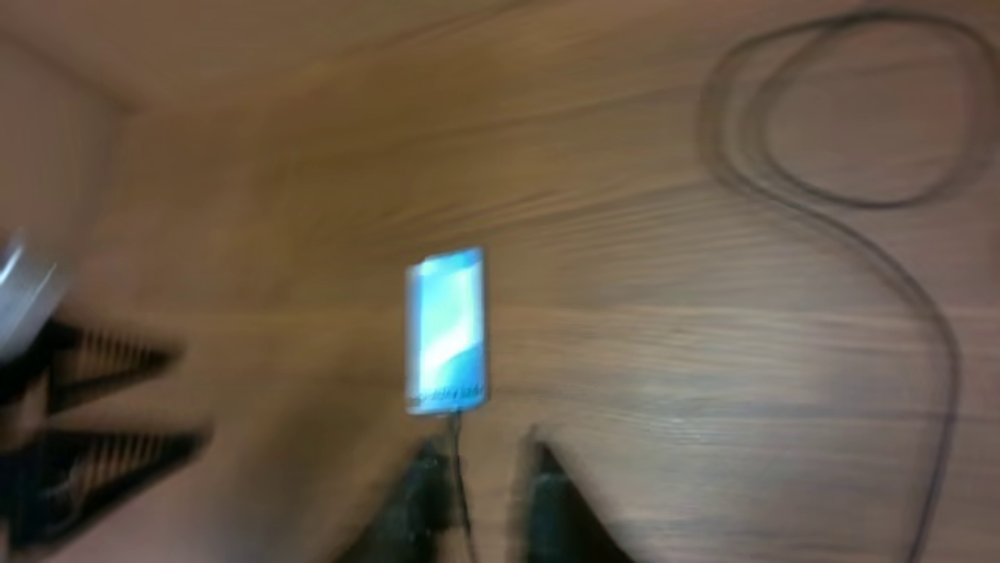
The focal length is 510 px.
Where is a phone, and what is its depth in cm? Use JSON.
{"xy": [446, 296], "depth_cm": 52.4}
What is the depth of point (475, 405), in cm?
48.2
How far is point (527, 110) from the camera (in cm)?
55.7
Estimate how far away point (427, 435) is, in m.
0.495
